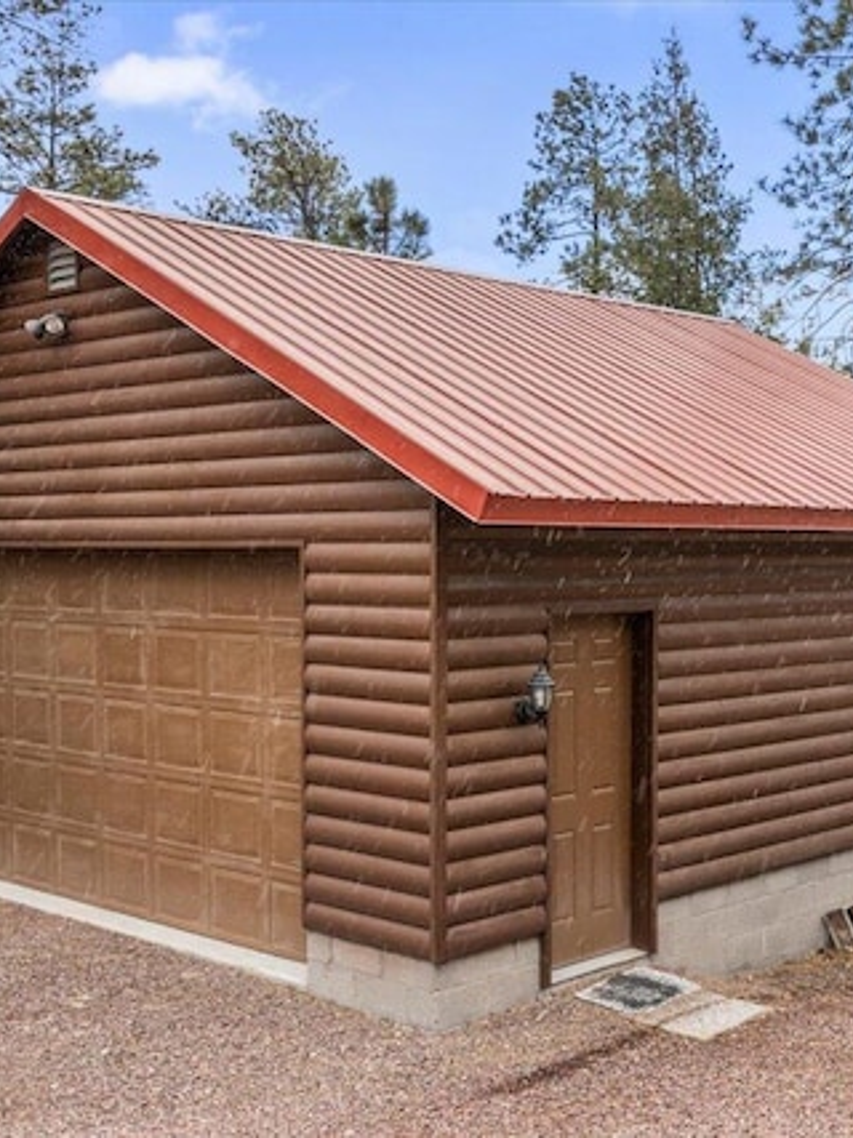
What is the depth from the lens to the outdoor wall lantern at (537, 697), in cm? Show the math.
Opposite edges: (548, 665), (519, 722)
True span across the view ≈ 31.8 cm
Apparent span = √((548 - 519)² + (722 - 665)²) = 64 px
Focal length ≈ 1390 px
Depth = focal length · true span / apparent span = 1390 · 31.8 / 64 = 690.7 cm
